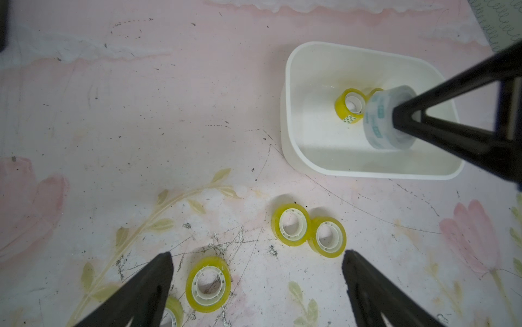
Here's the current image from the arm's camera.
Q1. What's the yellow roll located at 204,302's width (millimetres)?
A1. Something like 47 millimetres.

